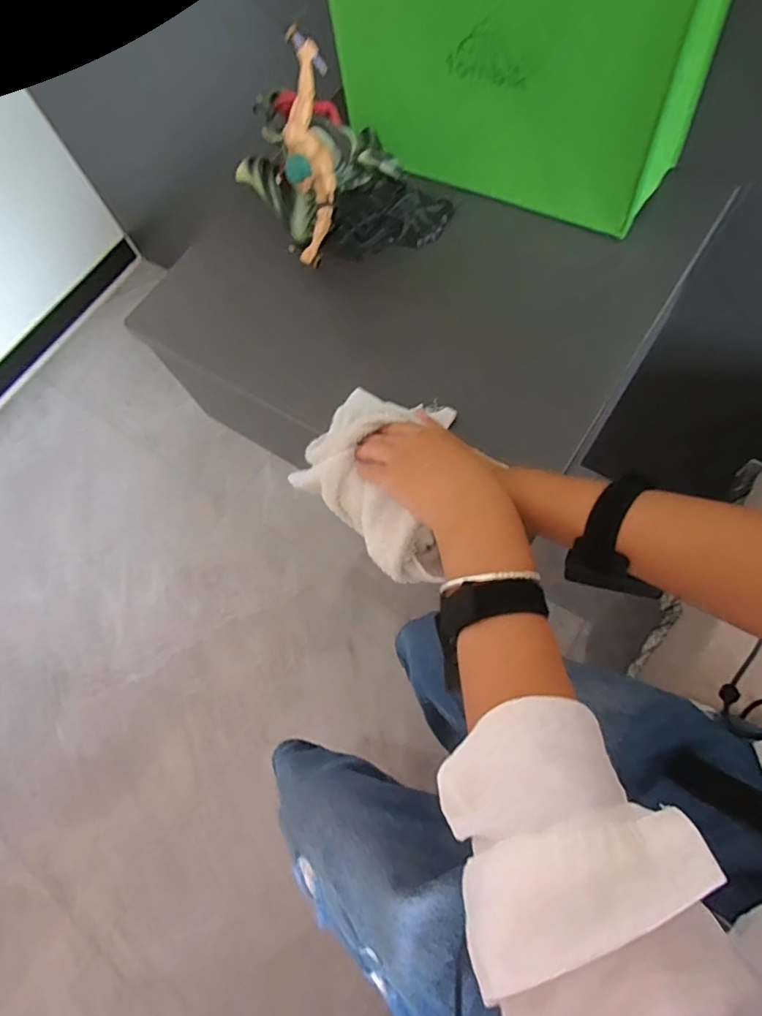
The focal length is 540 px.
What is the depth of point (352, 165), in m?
0.460
